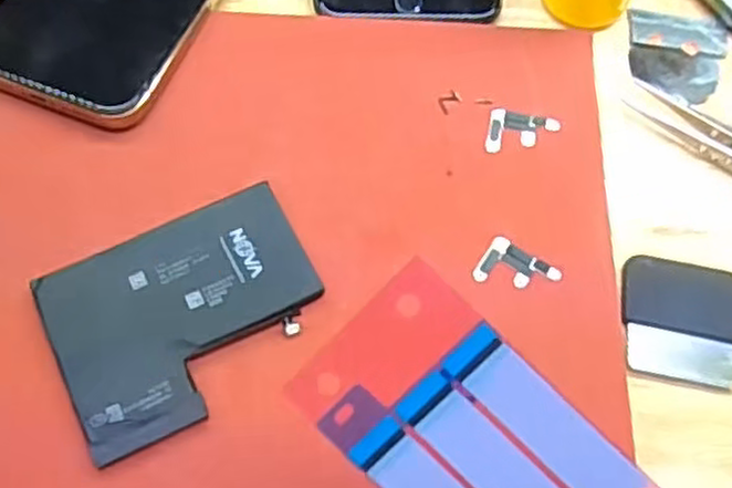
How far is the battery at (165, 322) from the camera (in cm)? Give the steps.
Edge pixels: (62, 381), (316, 270)
Physical size ≈ 9.1 cm
Apparent size = √((316 - 62)² + (381 - 270)²) = 277 px
Focal length ≈ 780 px
Distance from the camera = focal length · physical size / apparent size = 780 · 9.1 / 277 = 25.6 cm
